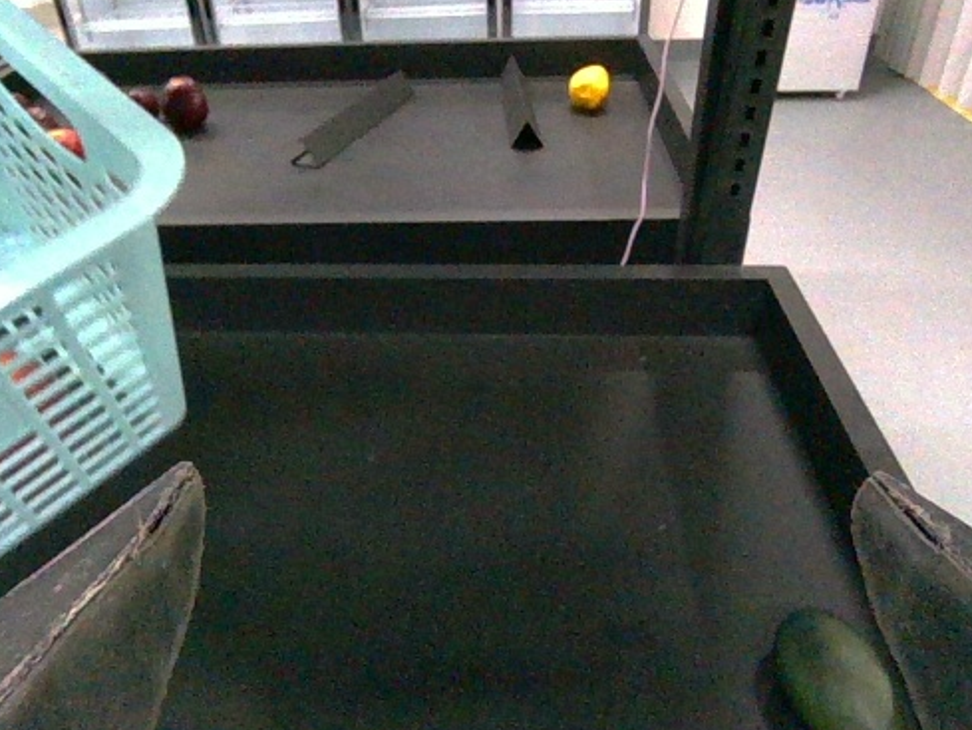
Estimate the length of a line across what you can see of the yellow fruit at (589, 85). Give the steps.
Actual size ~ 8.4 cm
Edges: (589, 64), (589, 114)
Size in the image = 114 - 64 = 50 px
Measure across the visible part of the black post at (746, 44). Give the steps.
Actual size ~ 6.5 cm
Edges: (710, 37), (783, 53)
Size in the image = sqrt((783 - 710)**2 + (53 - 37)**2) = 75 px
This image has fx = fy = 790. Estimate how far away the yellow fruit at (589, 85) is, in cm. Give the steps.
Depth = focal length * actual size / size in the image = 790 * 8.4 / 50 = 132.7 cm
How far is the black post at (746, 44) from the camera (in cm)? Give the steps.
Depth = focal length * actual size / size in the image = 790 * 6.5 / 75 = 68.5 cm
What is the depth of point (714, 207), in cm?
78.6
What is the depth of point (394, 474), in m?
0.661
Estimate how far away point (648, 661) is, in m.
0.509
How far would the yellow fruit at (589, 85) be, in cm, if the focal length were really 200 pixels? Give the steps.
Depth = focal length * actual size / size in the image = 200 * 8.4 / 50 = 33.6 cm
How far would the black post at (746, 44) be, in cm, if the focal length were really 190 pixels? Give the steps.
Depth = focal length * actual size / size in the image = 190 * 6.5 / 75 = 16.5 cm
